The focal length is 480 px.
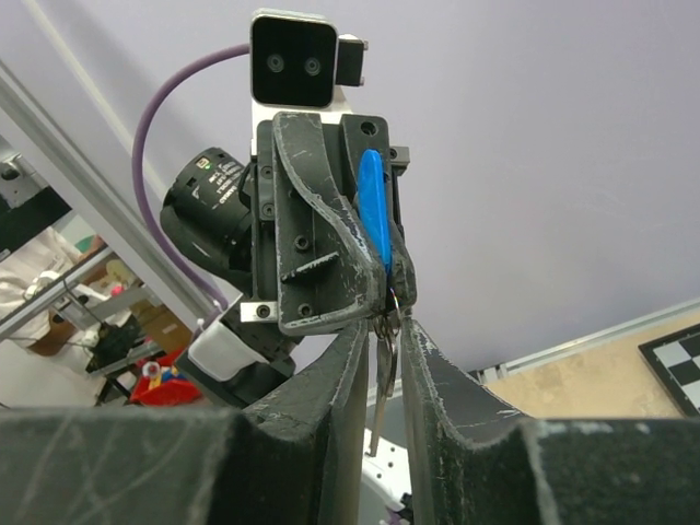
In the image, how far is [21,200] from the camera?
95.1cm

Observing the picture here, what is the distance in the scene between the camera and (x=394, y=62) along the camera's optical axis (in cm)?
59.2

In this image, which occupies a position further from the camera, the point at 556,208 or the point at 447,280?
the point at 447,280

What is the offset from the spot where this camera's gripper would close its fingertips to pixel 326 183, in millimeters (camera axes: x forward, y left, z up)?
(46, 19, 60)

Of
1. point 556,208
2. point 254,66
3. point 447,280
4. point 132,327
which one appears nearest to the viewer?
point 254,66

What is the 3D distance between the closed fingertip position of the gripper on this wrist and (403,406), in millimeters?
720

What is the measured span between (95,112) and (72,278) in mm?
498

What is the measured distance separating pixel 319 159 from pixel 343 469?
0.495 feet

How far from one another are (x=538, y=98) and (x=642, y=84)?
13.2cm

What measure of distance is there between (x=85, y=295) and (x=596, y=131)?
1.079 metres

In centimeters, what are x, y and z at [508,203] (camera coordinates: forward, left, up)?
(68.2, -23.2, 8.6)

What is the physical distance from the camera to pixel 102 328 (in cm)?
152.9

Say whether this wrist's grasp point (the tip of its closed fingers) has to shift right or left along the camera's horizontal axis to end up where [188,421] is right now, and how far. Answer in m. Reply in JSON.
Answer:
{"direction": "left", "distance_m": 0.021}

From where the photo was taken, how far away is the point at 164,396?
1210 millimetres

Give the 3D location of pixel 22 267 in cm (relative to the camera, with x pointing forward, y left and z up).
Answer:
(142.8, 93.7, -1.5)

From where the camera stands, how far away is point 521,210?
68.6cm

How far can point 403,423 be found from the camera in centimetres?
79.7

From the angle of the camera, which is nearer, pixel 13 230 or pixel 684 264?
pixel 684 264

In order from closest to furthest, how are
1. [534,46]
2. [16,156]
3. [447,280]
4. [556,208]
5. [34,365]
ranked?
[534,46], [556,208], [447,280], [16,156], [34,365]

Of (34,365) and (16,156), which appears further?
(34,365)

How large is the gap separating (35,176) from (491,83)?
2.751 ft

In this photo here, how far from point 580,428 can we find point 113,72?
773 mm

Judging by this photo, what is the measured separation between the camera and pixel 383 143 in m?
0.220

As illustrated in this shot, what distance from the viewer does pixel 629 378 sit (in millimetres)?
667

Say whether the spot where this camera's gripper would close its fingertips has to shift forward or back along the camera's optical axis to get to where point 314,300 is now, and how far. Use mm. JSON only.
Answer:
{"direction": "forward", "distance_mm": 54}

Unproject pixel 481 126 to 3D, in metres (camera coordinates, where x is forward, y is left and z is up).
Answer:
(0.626, -0.177, 0.182)

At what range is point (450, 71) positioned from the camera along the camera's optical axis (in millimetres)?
592
